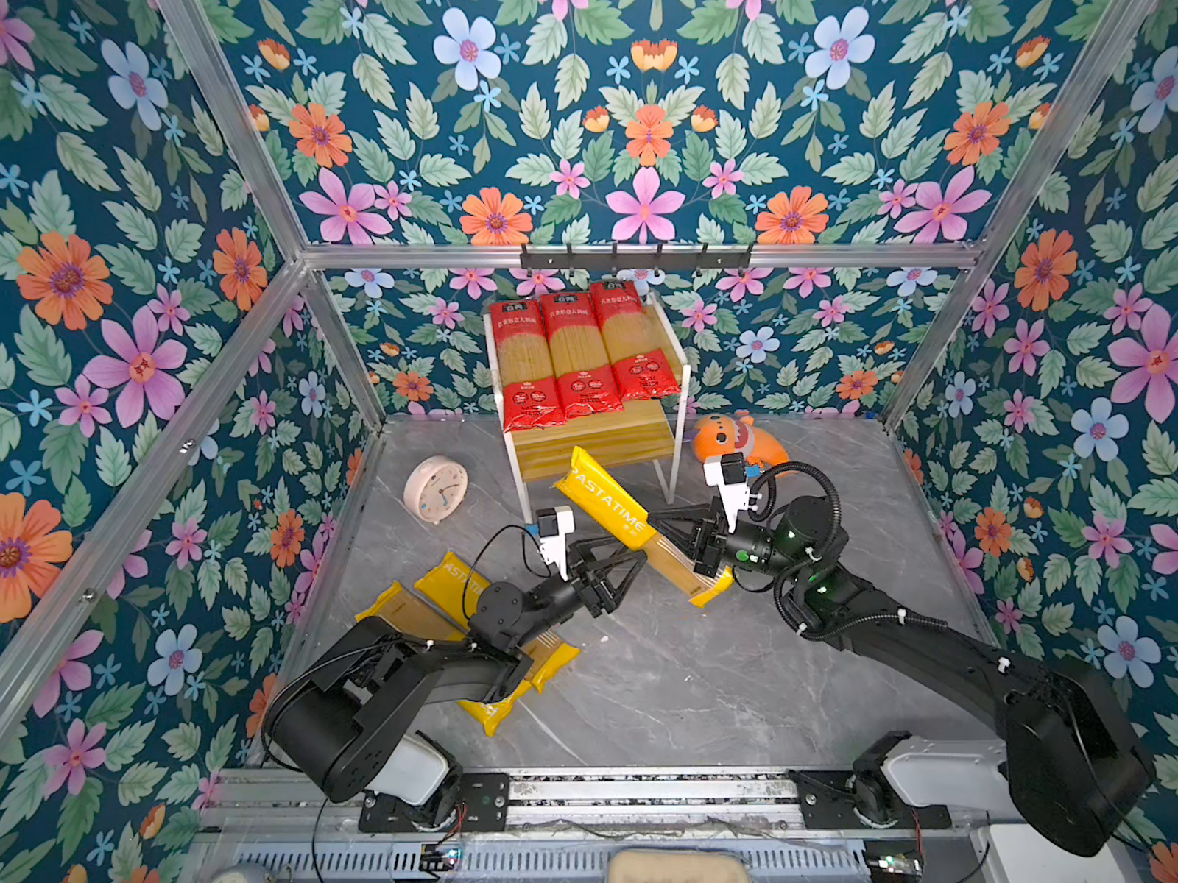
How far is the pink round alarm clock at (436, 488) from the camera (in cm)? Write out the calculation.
Edges: (418, 517), (455, 459)
Physical size ≈ 12.8 cm
Size in the image = sqrt((455 - 418)^2 + (517 - 459)^2) = 69 px
Focal length ≈ 540 px
Distance = focal length * physical size / size in the image = 540 * 12.8 / 69 = 100.2 cm
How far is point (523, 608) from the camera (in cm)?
63.8
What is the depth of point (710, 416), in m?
1.106
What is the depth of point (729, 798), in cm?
77.4
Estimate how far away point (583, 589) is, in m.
0.679
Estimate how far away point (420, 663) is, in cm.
48.3
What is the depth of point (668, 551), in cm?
72.4
